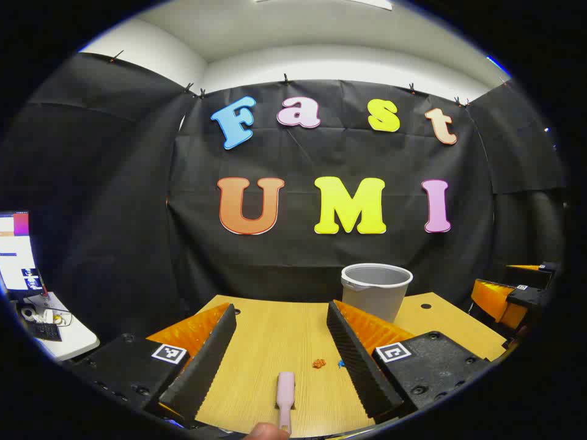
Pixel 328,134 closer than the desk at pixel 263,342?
no

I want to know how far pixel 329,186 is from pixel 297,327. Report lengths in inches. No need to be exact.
roughly 24 inches

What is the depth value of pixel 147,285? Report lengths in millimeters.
roughly 619 millimeters

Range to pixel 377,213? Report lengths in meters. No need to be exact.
roughly 0.77 meters

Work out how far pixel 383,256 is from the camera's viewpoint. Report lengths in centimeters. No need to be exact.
roughly 76 centimeters

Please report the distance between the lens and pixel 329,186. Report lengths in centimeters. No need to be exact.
roughly 78 centimeters

